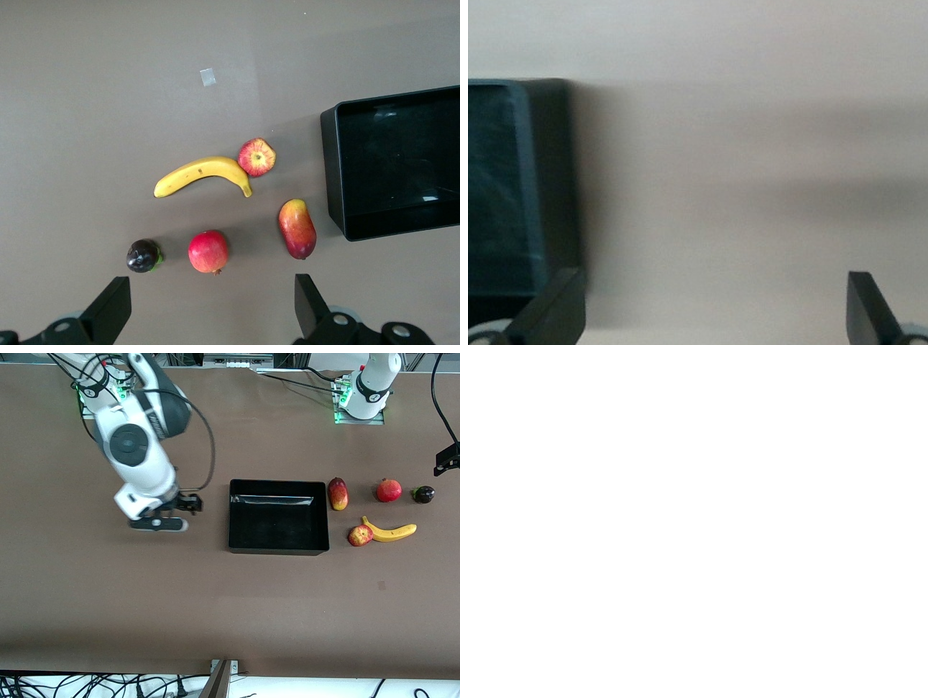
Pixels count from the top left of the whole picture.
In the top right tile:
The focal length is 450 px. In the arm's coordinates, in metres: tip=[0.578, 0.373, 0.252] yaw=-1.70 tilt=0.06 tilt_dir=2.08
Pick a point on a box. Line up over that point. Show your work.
Box: at (551, 175)
Going straight down, the gripper lands at: (750, 139)
Error right in the picture ≈ -0.171 m
Error up in the picture ≈ -0.022 m
Picture right, in the arm's axes = (cos(yaw), sin(yaw)) = (cos(-1.70), sin(-1.70)) = (-0.129, -0.992)
Picture up, in the arm's axes = (-sin(yaw), cos(yaw)) = (0.992, -0.129)
Move = error right × picture right + error up × picture up = -0.171 × (-0.129, -0.992) + (-0.022) × (0.992, -0.129) = (0.000, 0.172) m
New position = tip + move = (0.578, 0.373) + (0.000, 0.172) = (0.578, 0.545) m
Distance to move = √(0.000² + 0.172²) = 0.172 m
Lined up before moving (within 0.02 m)? 0.172 ≥ 0.02, so no
